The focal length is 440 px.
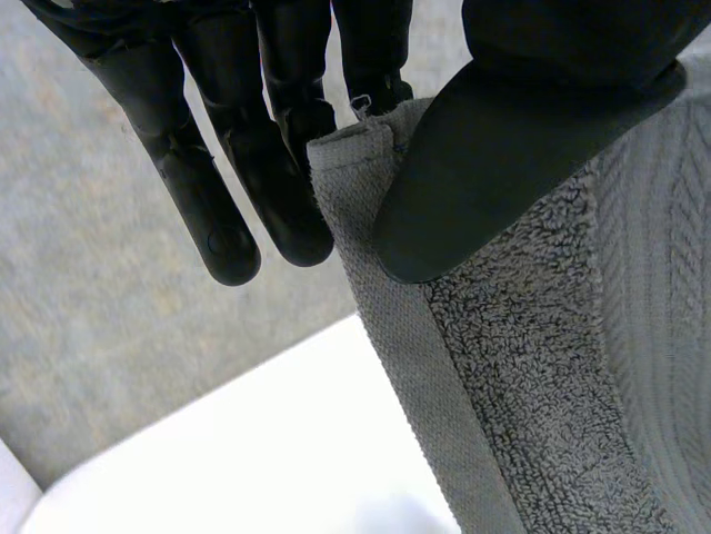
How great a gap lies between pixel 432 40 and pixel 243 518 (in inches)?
26.74

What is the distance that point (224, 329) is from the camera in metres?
0.64

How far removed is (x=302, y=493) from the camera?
1.163ft

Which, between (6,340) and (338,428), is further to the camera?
(6,340)

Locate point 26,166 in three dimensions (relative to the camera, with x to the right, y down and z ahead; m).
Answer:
(-0.412, -0.130, 0.539)

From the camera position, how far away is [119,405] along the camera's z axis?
608mm

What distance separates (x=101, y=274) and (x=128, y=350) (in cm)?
11.2

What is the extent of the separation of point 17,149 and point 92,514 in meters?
0.44

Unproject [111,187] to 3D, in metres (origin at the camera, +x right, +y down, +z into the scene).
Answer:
(-0.322, -0.110, 0.570)

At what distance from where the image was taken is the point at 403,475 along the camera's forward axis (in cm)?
32.7

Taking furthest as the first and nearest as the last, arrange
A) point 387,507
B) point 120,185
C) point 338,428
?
1. point 120,185
2. point 338,428
3. point 387,507

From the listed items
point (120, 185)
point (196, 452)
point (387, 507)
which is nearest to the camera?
point (387, 507)

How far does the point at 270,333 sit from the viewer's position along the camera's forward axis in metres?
0.66

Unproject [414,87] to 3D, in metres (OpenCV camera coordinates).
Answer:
(0.091, -0.285, 0.675)

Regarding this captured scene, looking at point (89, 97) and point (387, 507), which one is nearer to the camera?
point (387, 507)

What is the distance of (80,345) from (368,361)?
1.287 ft

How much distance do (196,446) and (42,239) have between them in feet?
1.08

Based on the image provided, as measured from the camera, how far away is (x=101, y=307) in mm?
586

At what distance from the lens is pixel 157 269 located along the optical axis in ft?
1.97

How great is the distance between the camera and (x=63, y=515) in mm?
485

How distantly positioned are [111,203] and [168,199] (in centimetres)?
7.0

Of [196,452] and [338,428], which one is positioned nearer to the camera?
[338,428]

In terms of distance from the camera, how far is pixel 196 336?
627mm
